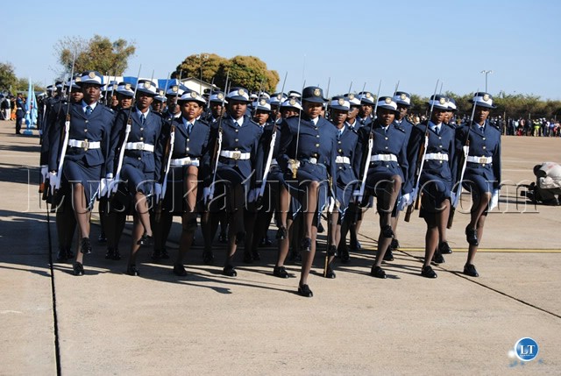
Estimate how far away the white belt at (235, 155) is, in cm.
901.6
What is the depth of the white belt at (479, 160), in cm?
976.6
